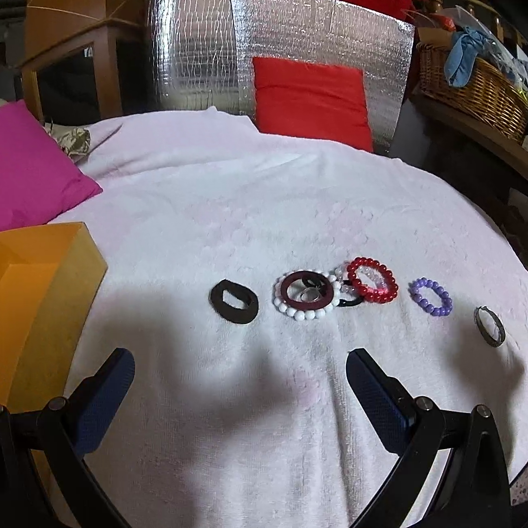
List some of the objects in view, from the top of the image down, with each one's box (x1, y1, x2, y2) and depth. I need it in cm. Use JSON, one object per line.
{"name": "red pillow", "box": [253, 57, 373, 152], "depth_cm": 63.4}
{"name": "red bead bracelet", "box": [347, 257, 398, 304], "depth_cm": 22.5}
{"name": "black hair tie", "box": [302, 275, 364, 307], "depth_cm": 23.8}
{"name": "purple bead bracelet", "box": [409, 277, 453, 316], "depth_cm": 20.8}
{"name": "black hair tie", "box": [210, 279, 258, 324], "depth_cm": 21.7}

